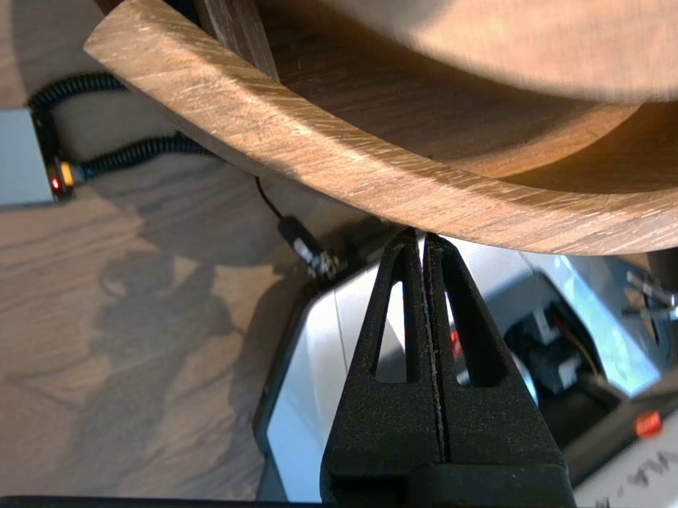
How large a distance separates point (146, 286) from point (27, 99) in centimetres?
26.5

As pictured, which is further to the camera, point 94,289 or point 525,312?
point 94,289

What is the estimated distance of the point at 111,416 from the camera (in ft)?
2.234

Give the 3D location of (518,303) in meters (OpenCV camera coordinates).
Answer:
(0.207, 0.057, 0.509)

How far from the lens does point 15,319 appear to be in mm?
639

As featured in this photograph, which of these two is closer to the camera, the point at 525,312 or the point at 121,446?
the point at 525,312

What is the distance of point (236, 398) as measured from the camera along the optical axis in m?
0.717

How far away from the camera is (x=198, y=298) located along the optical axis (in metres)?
0.688

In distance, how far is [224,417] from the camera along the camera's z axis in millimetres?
717

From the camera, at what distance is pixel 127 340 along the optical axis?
67.3cm

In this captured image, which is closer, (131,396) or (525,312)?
(525,312)

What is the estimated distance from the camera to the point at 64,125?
60.7 centimetres

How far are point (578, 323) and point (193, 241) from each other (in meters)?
0.526

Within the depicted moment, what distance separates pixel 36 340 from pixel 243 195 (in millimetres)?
336

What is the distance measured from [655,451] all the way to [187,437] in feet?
2.075

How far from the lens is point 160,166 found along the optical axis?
0.654 meters

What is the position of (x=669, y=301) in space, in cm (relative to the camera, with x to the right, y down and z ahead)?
(29.6, 4.3, 37.9)

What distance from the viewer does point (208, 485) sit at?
0.726 m

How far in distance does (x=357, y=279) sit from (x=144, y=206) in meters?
0.347

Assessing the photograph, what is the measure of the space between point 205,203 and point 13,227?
9.25 inches

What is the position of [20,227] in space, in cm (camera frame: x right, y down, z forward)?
(-40.7, -3.4, 62.6)
